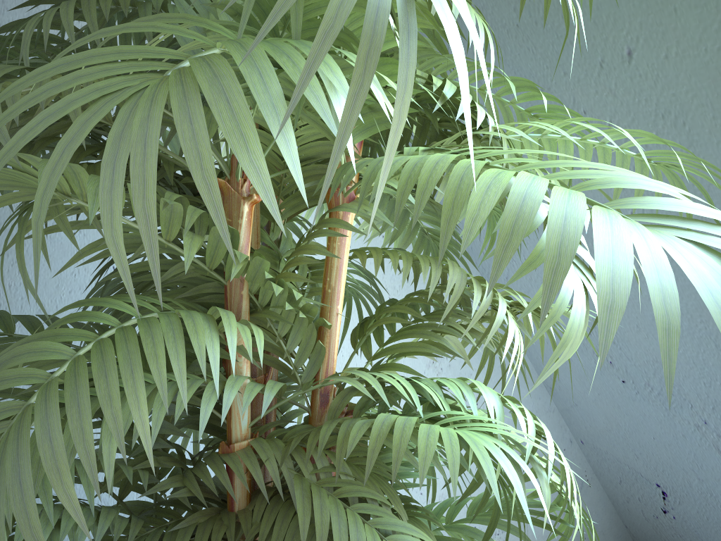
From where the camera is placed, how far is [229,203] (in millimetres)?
588

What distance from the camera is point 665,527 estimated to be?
7.12 ft

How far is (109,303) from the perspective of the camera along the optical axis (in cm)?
50

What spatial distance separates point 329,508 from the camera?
1.76 ft

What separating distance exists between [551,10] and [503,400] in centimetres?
91

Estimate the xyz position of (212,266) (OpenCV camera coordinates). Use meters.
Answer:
(-0.14, 0.00, 0.59)

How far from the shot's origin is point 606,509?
7.80 ft

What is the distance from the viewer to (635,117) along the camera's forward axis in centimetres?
123

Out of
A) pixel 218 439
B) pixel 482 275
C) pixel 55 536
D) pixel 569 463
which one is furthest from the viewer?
pixel 569 463

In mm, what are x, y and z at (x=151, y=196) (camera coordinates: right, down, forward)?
(-80, -28, 239)

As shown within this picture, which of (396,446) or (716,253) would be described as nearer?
(716,253)

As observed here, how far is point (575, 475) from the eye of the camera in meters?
2.31

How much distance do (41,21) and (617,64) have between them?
1.01 meters

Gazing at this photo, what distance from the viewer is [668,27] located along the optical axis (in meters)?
1.07

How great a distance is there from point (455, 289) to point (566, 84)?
0.83 metres

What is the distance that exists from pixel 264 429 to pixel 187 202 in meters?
0.25

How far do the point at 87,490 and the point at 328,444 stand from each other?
0.73 feet

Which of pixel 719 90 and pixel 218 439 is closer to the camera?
pixel 218 439

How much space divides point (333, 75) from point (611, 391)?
1.83 metres

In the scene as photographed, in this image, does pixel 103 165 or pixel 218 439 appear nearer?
pixel 103 165

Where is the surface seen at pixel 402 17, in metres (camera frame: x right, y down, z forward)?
(0.02, -0.09, 0.23)

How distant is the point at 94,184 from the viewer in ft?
1.38

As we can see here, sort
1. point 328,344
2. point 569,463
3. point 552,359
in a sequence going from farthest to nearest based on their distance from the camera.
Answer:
point 569,463
point 328,344
point 552,359
